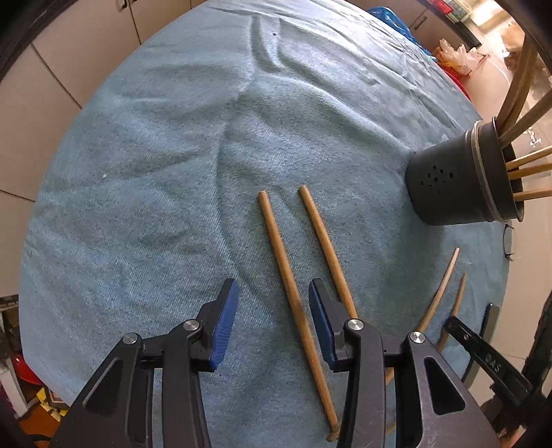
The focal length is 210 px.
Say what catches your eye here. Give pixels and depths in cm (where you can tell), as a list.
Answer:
- blue cloth (155, 172): 12.0 cm
- dark utensil holder (455, 179)

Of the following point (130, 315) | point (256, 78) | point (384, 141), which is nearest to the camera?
point (130, 315)

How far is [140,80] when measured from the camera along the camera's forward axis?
0.119 meters

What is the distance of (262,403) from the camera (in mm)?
120

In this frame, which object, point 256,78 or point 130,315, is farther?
point 256,78

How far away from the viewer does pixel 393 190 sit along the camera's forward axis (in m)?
0.159

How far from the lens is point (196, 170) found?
126 millimetres

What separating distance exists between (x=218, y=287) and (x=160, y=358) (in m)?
0.069

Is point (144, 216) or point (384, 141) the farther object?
point (384, 141)

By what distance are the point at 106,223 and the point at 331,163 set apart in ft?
0.544

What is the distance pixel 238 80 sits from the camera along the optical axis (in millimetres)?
138

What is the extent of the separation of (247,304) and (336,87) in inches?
7.69

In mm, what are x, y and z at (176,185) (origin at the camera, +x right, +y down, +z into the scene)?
(-62, -28, 123)

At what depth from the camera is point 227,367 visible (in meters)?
0.119

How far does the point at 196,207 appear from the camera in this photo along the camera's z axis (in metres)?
0.125

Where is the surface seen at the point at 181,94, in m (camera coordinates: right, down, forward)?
(-0.071, -0.103, 0.127)

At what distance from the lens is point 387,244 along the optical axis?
0.153m

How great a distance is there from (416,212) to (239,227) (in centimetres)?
15.7
